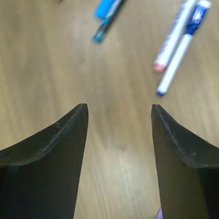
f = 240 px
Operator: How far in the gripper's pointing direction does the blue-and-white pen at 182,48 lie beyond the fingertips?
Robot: ~10.6 centimeters
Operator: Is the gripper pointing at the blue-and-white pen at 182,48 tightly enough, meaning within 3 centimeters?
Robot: Nope
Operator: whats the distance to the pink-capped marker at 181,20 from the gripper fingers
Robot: ~14.8 centimeters
